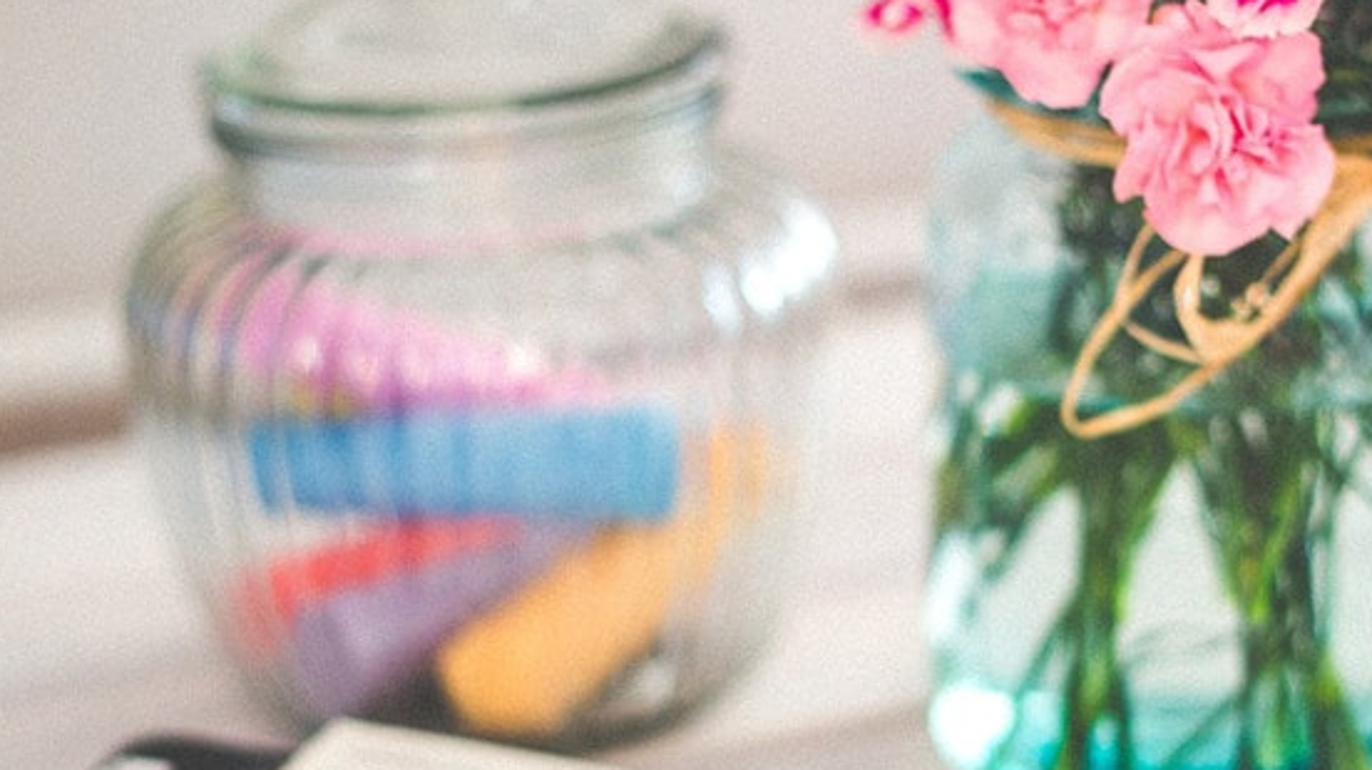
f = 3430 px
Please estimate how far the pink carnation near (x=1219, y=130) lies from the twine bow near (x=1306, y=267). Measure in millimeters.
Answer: About 59 mm
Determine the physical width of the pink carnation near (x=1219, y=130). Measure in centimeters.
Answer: About 4.2 cm
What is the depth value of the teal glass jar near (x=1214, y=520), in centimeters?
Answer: About 66.6 cm
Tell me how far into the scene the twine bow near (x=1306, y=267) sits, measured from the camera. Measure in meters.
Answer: About 0.636 m
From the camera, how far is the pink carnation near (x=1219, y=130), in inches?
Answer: About 23.0 in
